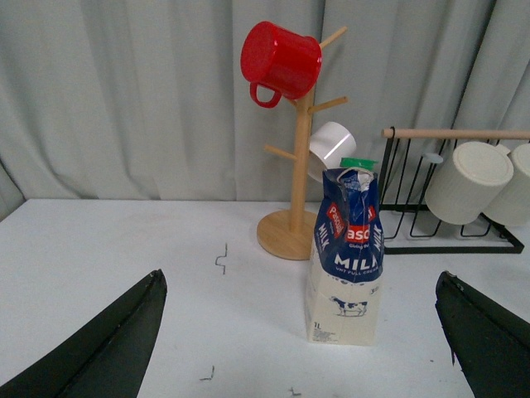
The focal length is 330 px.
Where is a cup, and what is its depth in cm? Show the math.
Pixel: (280, 60)
Edge pixels: (241, 55), (315, 82)
Span in pixels = sqrt((315 - 241)^2 + (82 - 55)^2) = 79 px
Physical span ≈ 9.1 cm
Depth = focal length * physical span / span in pixels = 330 * 9.1 / 79 = 38.0 cm
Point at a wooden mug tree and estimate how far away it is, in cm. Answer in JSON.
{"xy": [286, 230], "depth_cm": 53.5}
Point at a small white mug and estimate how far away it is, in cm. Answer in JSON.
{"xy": [332, 143], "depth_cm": 47.7}
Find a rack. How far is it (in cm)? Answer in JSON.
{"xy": [489, 236], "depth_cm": 54.2}
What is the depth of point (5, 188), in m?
0.587
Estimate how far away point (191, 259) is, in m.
0.496
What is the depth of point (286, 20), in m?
0.442
